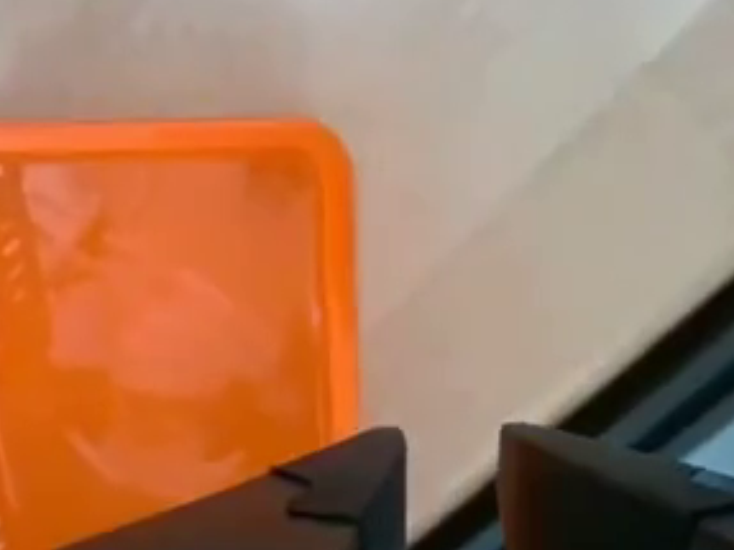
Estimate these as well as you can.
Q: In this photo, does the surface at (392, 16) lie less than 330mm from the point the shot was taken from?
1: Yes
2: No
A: 1
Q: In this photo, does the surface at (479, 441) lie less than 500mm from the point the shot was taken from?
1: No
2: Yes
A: 2
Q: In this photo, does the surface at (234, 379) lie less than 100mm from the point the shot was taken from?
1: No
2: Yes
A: 1
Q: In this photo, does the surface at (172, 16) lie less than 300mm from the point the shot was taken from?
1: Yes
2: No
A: 1
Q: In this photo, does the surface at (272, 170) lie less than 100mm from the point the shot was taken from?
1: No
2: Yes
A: 1
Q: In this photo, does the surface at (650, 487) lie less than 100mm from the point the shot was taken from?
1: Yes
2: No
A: 1
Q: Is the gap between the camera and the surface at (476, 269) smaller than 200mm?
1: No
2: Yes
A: 1
